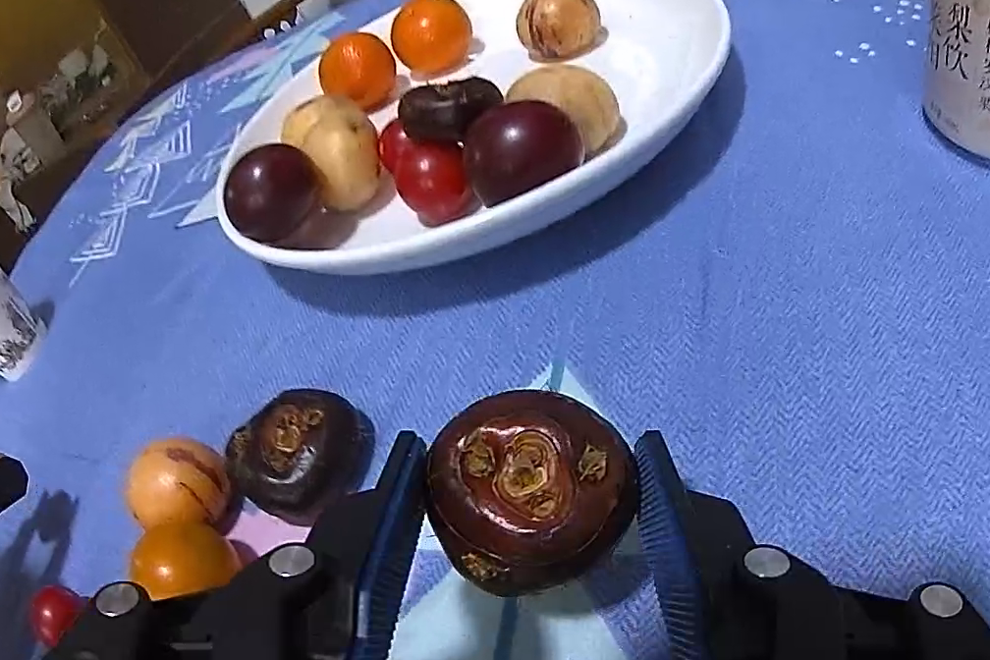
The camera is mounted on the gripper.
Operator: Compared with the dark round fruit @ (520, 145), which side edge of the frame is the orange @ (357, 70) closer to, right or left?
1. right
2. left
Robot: 2. left
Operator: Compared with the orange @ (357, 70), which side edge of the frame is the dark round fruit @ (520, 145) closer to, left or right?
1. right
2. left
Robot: 1. right
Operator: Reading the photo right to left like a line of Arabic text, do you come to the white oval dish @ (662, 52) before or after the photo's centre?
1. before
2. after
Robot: 1. before
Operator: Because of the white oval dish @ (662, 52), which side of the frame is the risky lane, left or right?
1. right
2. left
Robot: 1. right
